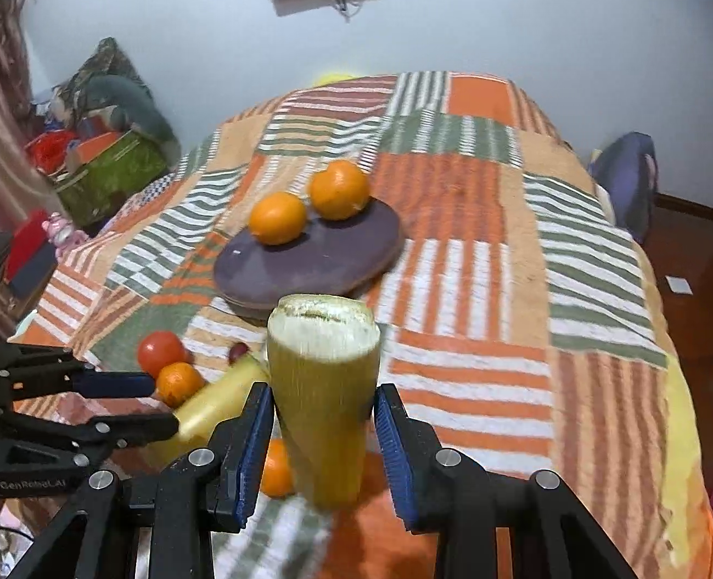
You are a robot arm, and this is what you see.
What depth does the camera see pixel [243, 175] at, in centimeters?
49.4
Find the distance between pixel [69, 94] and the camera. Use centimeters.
101.3
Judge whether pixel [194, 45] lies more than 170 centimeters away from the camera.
No
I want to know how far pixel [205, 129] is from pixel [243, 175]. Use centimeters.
121.6
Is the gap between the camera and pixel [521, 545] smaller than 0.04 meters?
No
